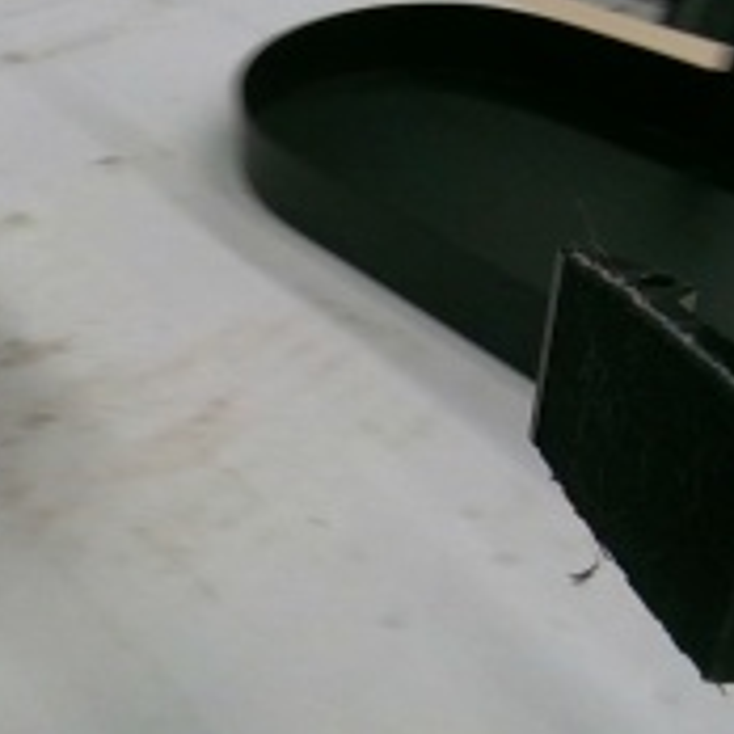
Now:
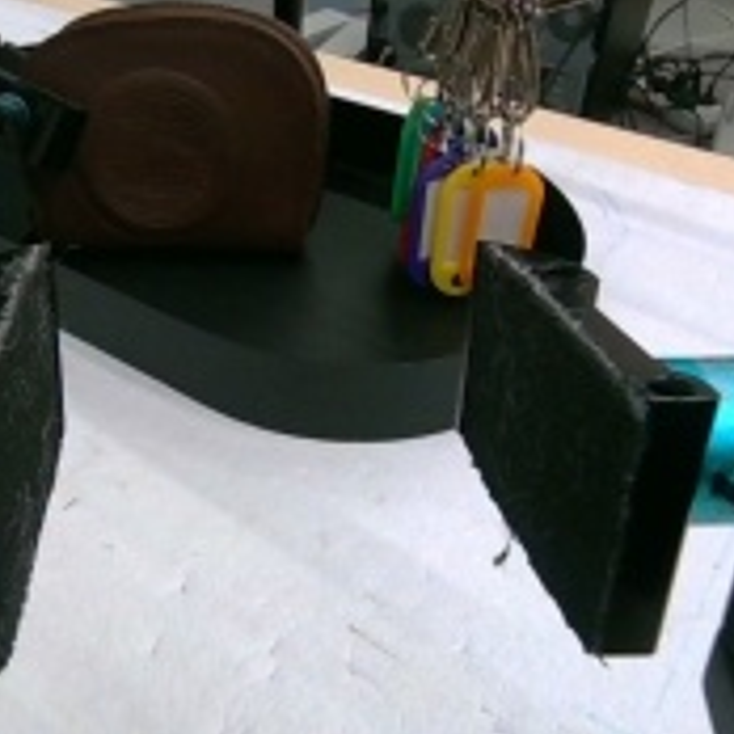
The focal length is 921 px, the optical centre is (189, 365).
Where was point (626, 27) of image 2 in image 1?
out of view
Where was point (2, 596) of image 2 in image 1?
on the gripper
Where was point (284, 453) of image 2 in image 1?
out of view
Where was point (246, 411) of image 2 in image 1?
hidden
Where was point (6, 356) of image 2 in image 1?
on the gripper
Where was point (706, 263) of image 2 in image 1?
out of view
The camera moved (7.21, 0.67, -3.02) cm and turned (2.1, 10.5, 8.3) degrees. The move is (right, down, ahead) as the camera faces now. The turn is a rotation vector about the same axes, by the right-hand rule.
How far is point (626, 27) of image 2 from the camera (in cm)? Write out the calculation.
In image 1: out of view, so can't triangulate
Estimated depth ≈ 164.6 cm
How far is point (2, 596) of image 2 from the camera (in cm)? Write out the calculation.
In image 1: it moves with the camera, so can't triangulate
Estimated depth ≈ 8.6 cm
